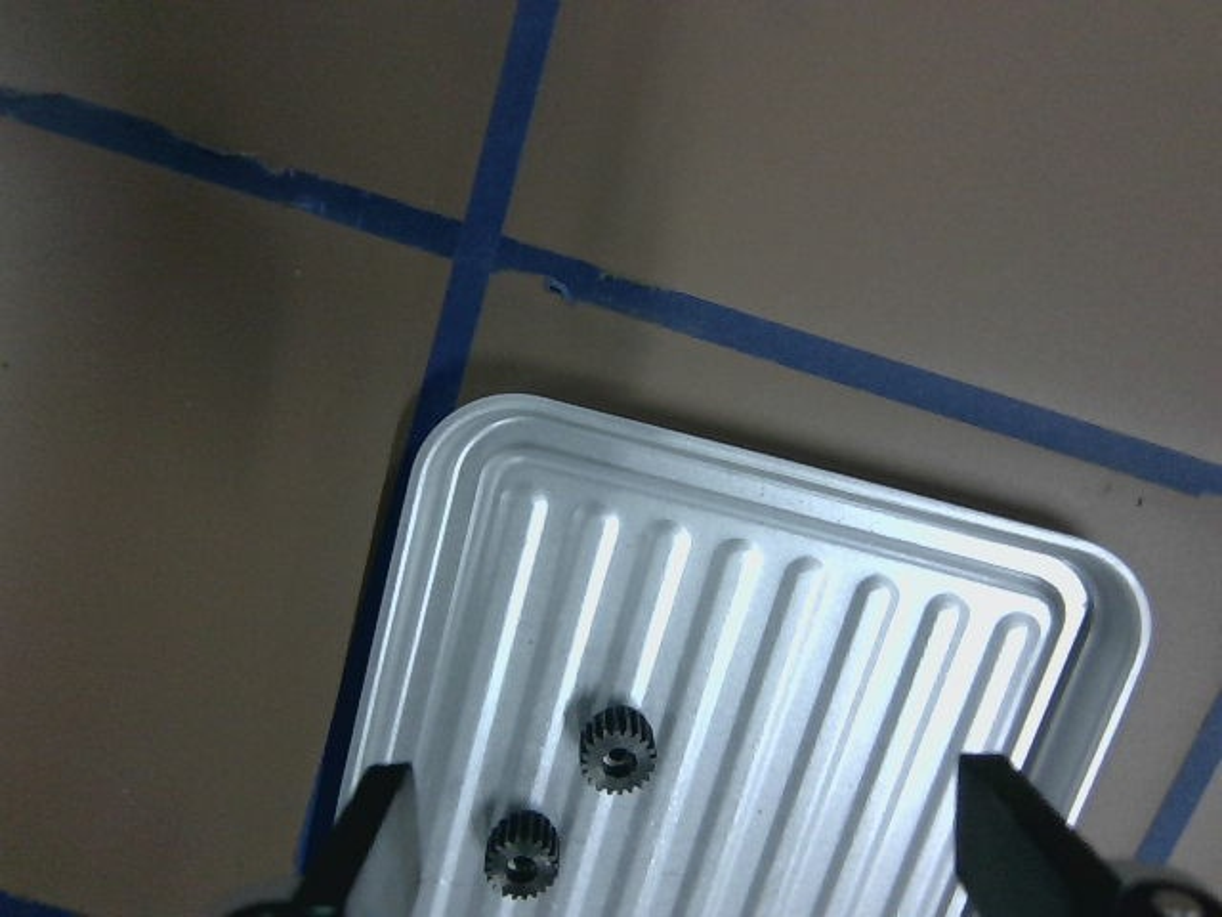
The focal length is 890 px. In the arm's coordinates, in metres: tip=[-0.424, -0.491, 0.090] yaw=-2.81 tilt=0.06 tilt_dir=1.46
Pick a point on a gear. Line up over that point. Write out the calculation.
Gear: at (617, 736)
Spot straight below the gripper: (665, 613)
Error right in the image ≈ -0.013 m
Error up in the image ≈ -0.032 m
Image right, in the arm's axes = (cos(yaw), sin(yaw)) = (cos(-2.81), sin(-2.81)) = (-0.946, -0.326)
Image up, in the arm's axes = (-sin(yaw), cos(yaw)) = (0.326, -0.946)
Move = error right · image right + error up · image up = -0.013 · (-0.946, -0.326) + (-0.032) · (0.326, -0.946) = (0.002, 0.035) m
Goal = tip + move = (-0.424, -0.491) + (0.002, 0.035) = (-0.422, -0.456) m
Length of the move = √(0.002² + 0.035²) = 0.035 m
Lined up to begin with (within 0.02 m)? 0.035 ≥ 0.02, so no
